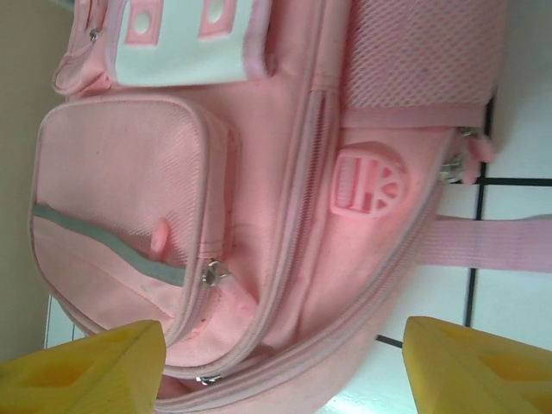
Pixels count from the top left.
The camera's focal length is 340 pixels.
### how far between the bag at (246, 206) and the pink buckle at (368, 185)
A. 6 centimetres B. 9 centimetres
A

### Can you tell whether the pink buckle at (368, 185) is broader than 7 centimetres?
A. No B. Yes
A

